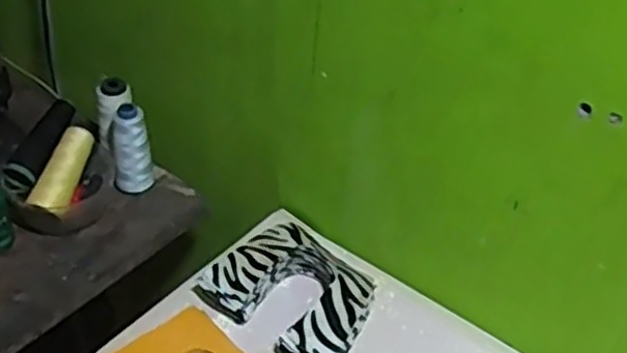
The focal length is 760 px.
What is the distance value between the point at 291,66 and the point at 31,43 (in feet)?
1.728

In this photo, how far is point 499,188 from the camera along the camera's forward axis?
69.6 cm

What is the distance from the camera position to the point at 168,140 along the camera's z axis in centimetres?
99.9

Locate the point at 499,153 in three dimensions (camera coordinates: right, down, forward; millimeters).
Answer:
(167, -21, 680)

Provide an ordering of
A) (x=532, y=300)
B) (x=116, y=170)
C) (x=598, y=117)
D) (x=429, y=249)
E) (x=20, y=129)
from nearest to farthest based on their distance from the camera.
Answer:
(x=598, y=117), (x=532, y=300), (x=429, y=249), (x=116, y=170), (x=20, y=129)

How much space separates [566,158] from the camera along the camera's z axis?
63.4 cm

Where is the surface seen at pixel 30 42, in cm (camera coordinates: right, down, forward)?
(-42.7, -20.2, 113.9)

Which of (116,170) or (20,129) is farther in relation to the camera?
(20,129)

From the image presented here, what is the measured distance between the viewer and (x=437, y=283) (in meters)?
0.821

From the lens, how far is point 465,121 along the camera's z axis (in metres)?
0.688

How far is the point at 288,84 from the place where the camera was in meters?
0.821

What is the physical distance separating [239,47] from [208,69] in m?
0.073

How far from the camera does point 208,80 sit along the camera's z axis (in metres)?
0.917

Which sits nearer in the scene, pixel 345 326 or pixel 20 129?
pixel 345 326

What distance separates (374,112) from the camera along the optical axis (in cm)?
75.6

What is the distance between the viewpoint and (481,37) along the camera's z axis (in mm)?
635

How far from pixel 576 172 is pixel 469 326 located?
0.235 metres

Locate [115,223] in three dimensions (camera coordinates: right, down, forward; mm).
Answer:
(-233, 55, 888)

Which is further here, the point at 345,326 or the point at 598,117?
the point at 345,326

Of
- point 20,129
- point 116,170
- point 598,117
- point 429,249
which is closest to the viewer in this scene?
point 598,117

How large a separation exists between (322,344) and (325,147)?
0.724 feet

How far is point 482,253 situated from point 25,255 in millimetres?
500

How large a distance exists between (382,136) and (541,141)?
174 mm
